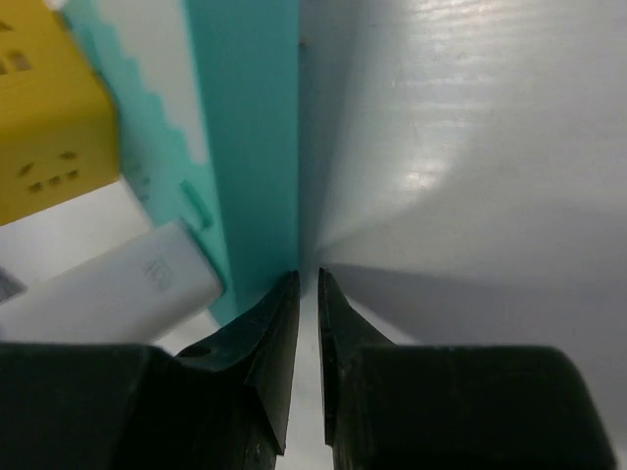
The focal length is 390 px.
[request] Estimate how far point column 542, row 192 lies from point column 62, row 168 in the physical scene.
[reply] Around 15.0 cm.
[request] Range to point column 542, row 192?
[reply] Around 9.3 cm.
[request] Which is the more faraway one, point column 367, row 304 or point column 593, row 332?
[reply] Point column 367, row 304.
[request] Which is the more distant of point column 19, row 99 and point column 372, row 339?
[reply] Point column 19, row 99.
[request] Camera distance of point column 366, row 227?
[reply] Around 13.0 cm.
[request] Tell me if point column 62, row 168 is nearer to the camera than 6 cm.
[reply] Nope.
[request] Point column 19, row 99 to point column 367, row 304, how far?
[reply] Around 12.8 cm.
